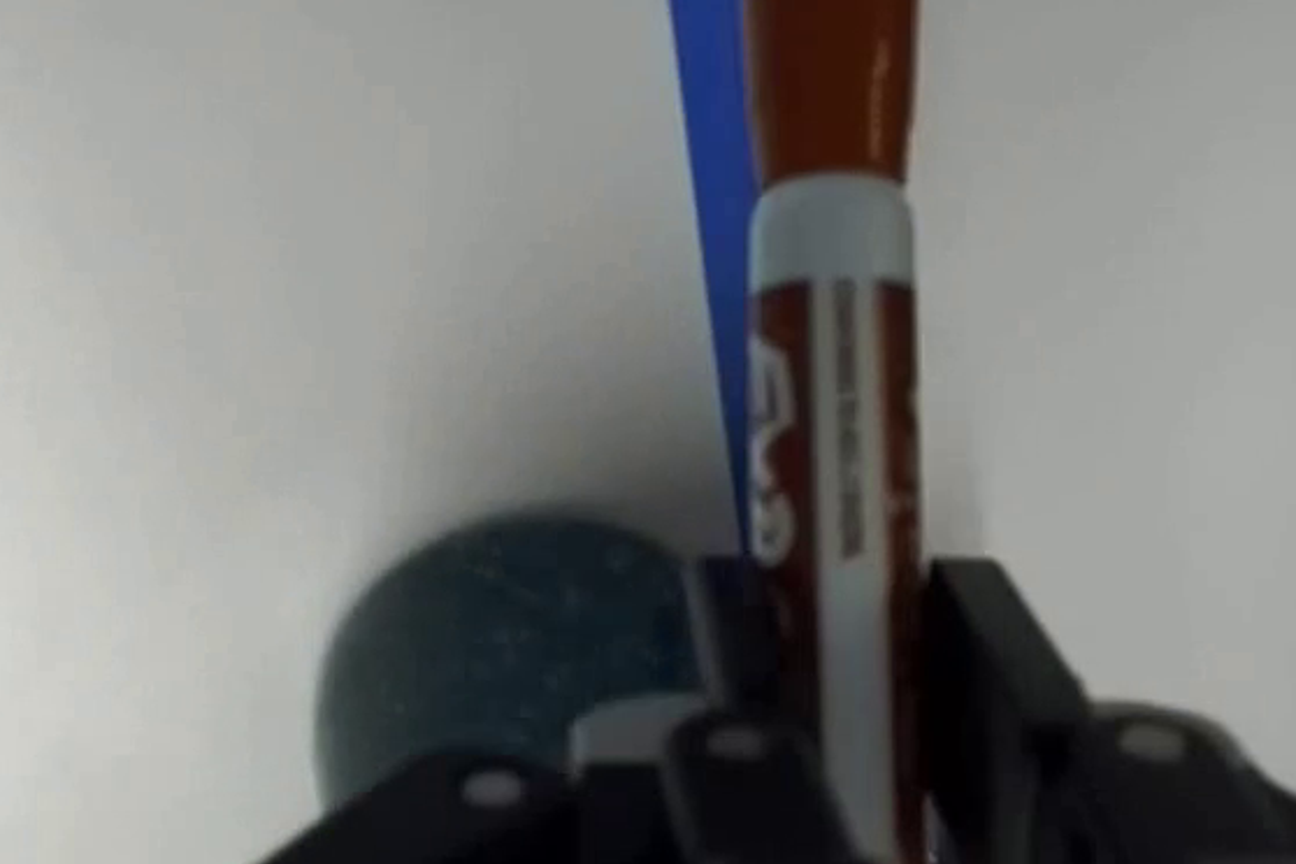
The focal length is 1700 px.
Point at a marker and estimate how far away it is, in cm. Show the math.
Location: (834, 449)
Edge pixels: (752, 422), (915, 421)
Span in the image = sqrt((915 - 752)^2 + (422 - 421)^2) = 163 px
Actual span ≈ 1.7 cm
Depth = focal length * actual span / span in the image = 1700 * 1.7 / 163 = 17.7 cm
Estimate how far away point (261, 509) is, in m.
0.34
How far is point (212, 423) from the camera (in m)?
0.33
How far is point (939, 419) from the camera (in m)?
0.36
